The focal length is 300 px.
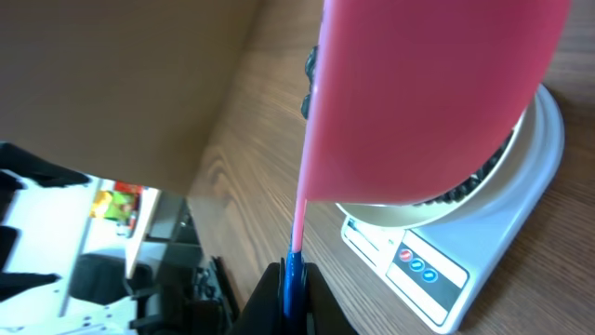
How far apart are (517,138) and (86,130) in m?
0.94

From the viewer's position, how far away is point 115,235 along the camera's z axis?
2.35 metres

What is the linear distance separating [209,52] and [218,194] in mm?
411

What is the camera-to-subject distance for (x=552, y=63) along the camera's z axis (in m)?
0.24

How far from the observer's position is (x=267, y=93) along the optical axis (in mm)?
673

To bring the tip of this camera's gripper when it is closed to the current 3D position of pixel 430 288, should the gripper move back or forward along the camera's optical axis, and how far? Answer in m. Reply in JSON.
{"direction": "forward", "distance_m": 0.159}

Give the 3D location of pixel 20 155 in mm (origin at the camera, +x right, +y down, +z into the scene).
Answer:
(-259, -11, 283)

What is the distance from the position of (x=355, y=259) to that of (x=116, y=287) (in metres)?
2.41

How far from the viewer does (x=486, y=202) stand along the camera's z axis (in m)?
0.21

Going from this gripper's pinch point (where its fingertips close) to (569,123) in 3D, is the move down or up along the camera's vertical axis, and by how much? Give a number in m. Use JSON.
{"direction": "up", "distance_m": 0.067}

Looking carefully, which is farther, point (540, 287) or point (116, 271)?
point (116, 271)

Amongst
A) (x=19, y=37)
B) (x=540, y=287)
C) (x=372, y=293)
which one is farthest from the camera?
(x=19, y=37)

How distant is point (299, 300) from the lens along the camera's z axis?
7.3 centimetres

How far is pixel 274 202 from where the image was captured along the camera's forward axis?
53.5 cm

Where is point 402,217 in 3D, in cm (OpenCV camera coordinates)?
(8.1, 3.8, 22.7)

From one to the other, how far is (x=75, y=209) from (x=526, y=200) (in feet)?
8.84

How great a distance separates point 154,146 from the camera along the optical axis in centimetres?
90.7

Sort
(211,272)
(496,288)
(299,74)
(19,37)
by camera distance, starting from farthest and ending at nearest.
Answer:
1. (19,37)
2. (211,272)
3. (299,74)
4. (496,288)

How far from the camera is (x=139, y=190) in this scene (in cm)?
233.9

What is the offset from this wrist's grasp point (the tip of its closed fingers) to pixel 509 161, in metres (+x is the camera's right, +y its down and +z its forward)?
(0.126, -0.038, 0.079)

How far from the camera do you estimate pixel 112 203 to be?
2.25 metres

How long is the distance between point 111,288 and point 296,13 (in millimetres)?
2357

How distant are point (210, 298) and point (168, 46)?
0.65 metres

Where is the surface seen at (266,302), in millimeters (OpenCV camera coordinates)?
(-6, 30, 67)

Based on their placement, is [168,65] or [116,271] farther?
[116,271]

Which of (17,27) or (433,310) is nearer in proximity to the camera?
(433,310)

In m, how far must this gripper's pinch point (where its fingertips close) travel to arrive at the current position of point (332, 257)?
0.30
